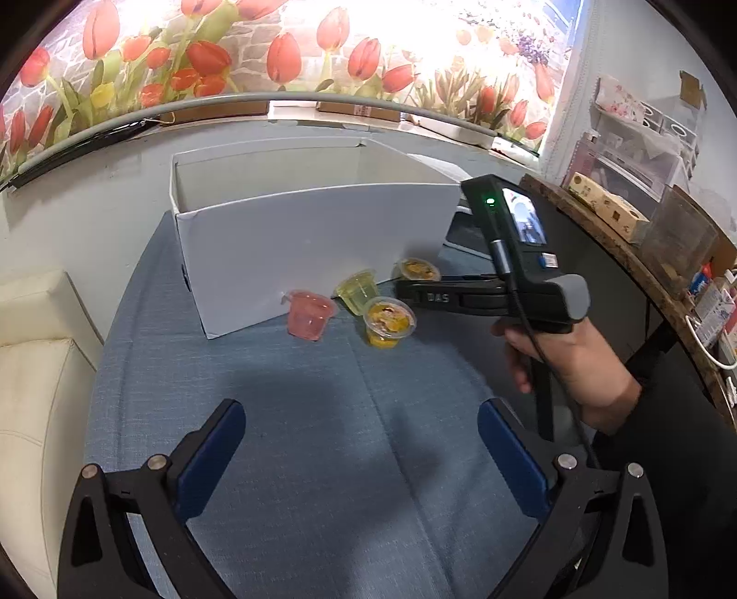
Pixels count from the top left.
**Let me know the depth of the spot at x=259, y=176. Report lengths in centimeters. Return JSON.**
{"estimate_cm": 33.0}

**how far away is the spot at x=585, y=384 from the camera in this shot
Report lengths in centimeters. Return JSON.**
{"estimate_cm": 15.7}

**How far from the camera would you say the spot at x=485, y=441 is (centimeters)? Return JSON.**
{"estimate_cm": 10.0}

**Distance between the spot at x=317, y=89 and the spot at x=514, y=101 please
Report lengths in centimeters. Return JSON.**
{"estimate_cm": 51.4}

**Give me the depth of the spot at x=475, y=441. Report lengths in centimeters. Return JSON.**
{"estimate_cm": 20.2}

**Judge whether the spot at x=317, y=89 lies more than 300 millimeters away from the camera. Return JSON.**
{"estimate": true}

